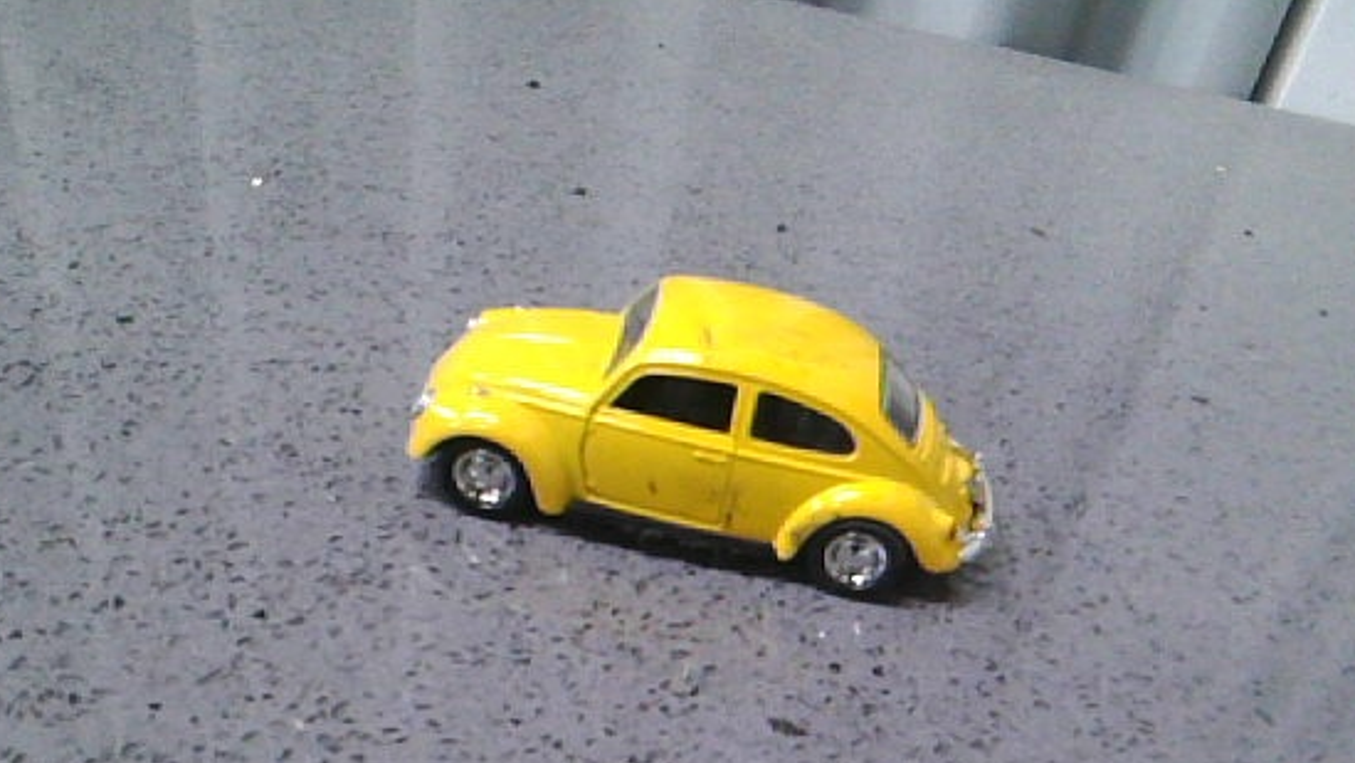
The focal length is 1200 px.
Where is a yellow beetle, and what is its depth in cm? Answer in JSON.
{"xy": [724, 408], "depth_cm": 20.4}
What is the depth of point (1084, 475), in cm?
27.0
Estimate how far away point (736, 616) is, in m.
0.212
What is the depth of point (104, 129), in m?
0.329
